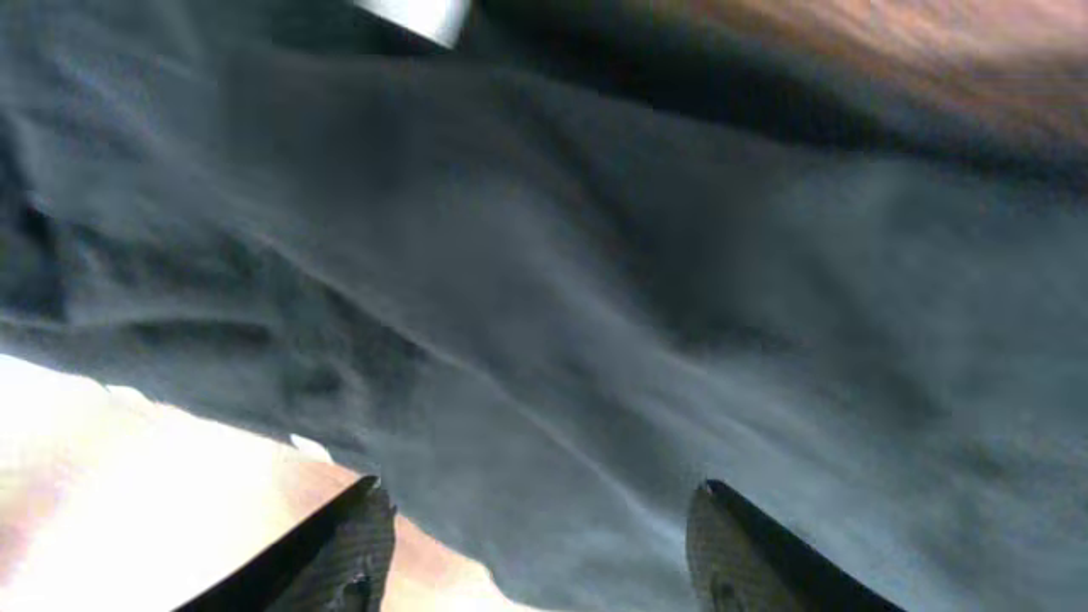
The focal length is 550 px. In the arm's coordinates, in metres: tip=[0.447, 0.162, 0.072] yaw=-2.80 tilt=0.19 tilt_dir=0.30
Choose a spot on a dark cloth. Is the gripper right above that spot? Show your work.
Dark cloth: at (590, 266)
Going straight down, the gripper lands at: (587, 328)
Gap right in the image ≈ 0.001 m
Gap up in the image ≈ 0.020 m
Image right, in the arm's axes = (cos(yaw), sin(yaw)) = (cos(-2.80), sin(-2.80)) = (-0.942, -0.335)
Image up, in the arm's axes = (-sin(yaw), cos(yaw)) = (0.335, -0.942)
Move = gap right × image right + gap up × image up = 0.001 × (-0.942, -0.335) + 0.020 × (0.335, -0.942) = (0.006, -0.019) m
Target = tip + move = (0.447, 0.162) + (0.006, -0.019) = (0.453, 0.143) m
Distance to move = √(0.006² + (-0.019)²) = 0.01992 m
Lined up (within 0.02 m)? 0.01992 < 0.02, so yes
